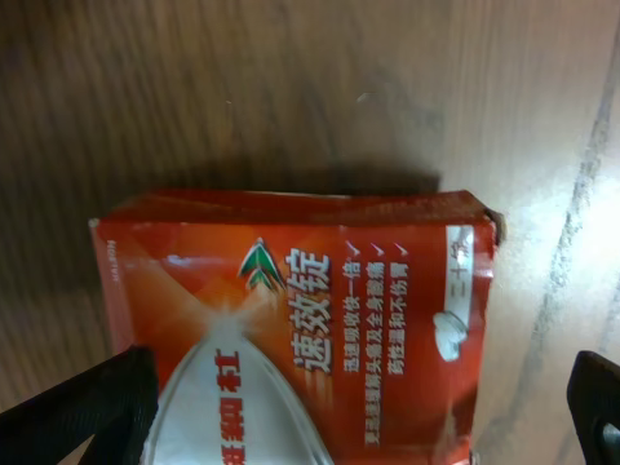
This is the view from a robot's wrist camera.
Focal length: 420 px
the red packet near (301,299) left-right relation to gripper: left
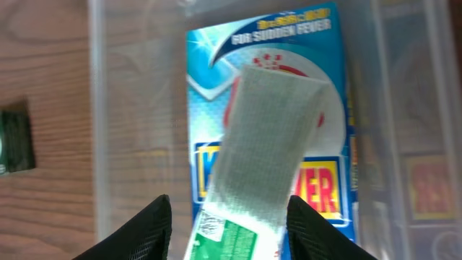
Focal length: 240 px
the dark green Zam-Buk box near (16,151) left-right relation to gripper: left
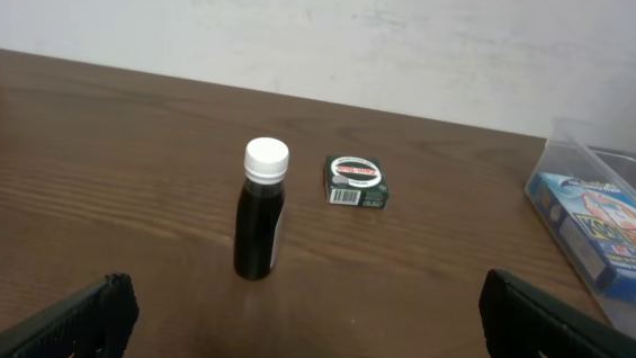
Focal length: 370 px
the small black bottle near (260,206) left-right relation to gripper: left
